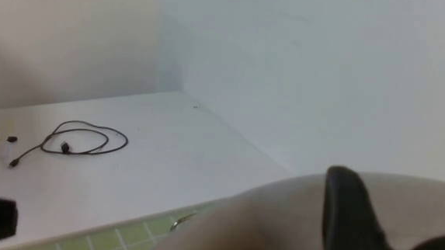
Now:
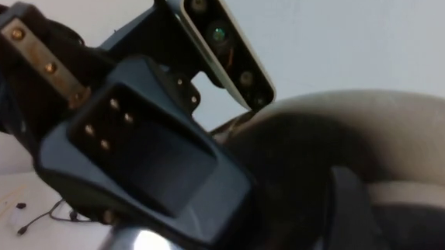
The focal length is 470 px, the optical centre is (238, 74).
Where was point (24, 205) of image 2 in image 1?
[15, 138]
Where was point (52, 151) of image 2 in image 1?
moved
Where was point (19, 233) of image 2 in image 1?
[10, 165]
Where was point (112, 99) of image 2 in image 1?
moved
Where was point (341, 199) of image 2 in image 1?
on the gripper
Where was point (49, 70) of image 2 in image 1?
moved
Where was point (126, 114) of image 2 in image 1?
moved
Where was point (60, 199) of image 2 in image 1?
[51, 132]
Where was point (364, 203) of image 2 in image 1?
on the gripper
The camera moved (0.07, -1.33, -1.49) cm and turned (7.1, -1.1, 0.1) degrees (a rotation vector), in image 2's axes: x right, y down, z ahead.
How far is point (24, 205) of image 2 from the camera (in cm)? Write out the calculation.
Match in image 1: (15, 138)
Lens distortion: small
Without the rotation = (15, 138) rotated by (-7.1, 1.1, -0.1) degrees = (21, 198)
Disparity in y = 198 − 205 = -7 px, too small to triangulate
Depth by eye ≈ 81.8 cm
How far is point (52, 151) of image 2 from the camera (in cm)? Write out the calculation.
Match in image 1: it moved, so can't triangulate
Depth by eye ≈ 13.4 cm
